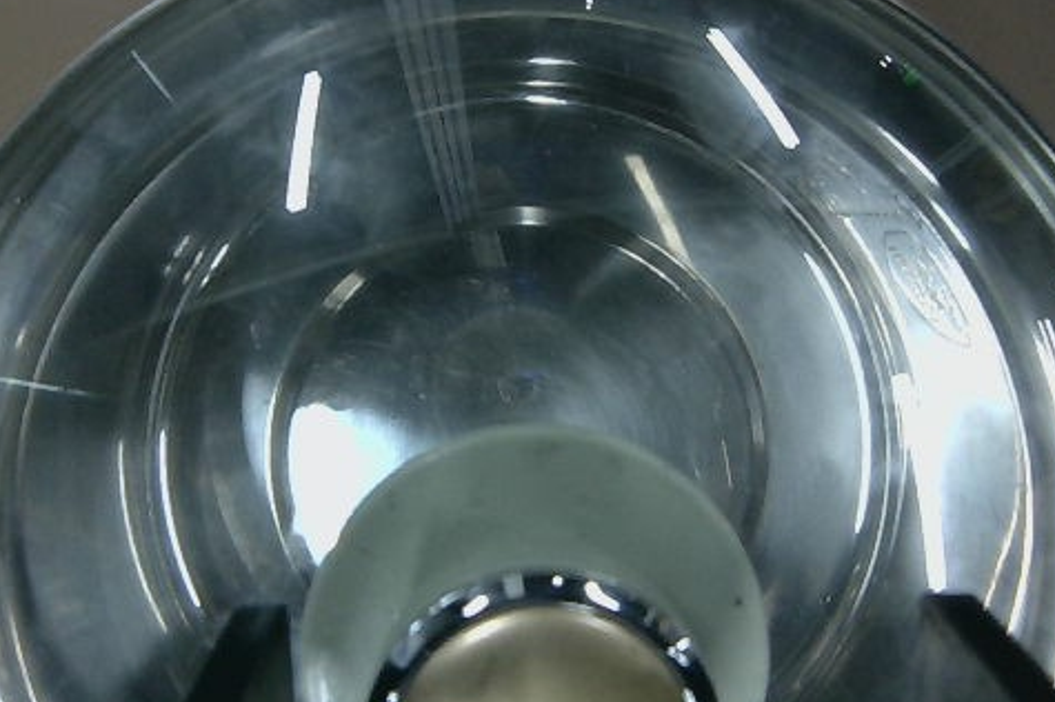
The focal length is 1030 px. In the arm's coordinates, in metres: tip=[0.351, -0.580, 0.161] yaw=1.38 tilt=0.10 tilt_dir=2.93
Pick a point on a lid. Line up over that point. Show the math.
Lid: at (176, 403)
Spot straight below the gripper: (598, 628)
Offset right in the picture ~ -0.092 m
Offset up in the picture ~ 0.025 m
Picture right, in the arm's axes = (cos(yaw), sin(yaw)) = (cos(1.38), sin(1.38)) = (0.190, 0.982)
Picture up, in the arm's axes = (-sin(yaw), cos(yaw)) = (-0.982, 0.190)
Move = offset right * picture right + offset up * picture up = -0.092 * (0.190, 0.982) + 0.025 * (-0.982, 0.190) = (-0.042, -0.086) m
Goal = tip + move = (0.351, -0.580) + (-0.042, -0.086) = (0.309, -0.666) m
Length of the move = sqrt((-0.042)**2 + (-0.086)**2) = 0.096 m
Lined up before moving (within 0.02 m)? 0.096 >= 0.02, so no
